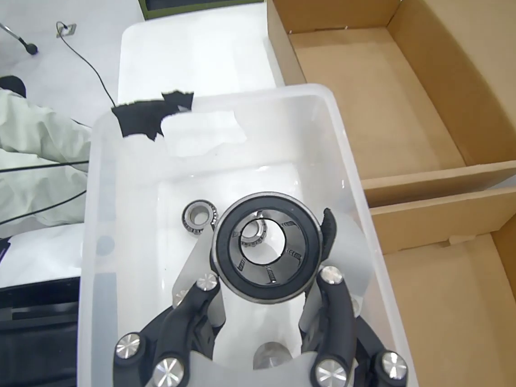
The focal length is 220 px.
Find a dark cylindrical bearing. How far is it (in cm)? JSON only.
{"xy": [199, 212], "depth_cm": 23.7}
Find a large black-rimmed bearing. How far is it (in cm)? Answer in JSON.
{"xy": [277, 280], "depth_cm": 10.4}
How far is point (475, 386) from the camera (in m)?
0.187
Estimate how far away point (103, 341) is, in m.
0.132
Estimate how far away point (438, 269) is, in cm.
22.1
